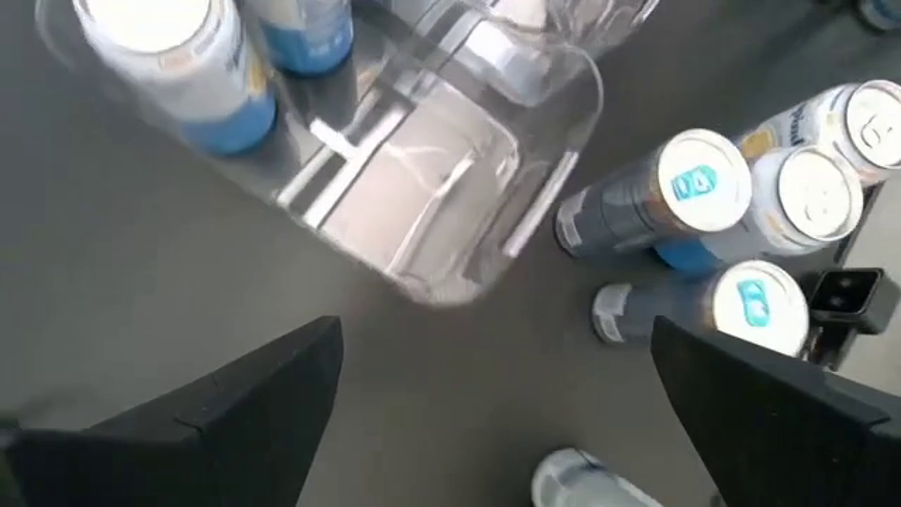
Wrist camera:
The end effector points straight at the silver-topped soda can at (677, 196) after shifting 9.9 cm to the right and 0.8 cm up.
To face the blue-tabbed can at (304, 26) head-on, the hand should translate 10.0 cm to the left and 9.3 cm up.
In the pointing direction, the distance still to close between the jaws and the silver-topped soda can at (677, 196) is 12.4 cm.
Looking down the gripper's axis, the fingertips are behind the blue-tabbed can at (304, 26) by 20.3 cm.
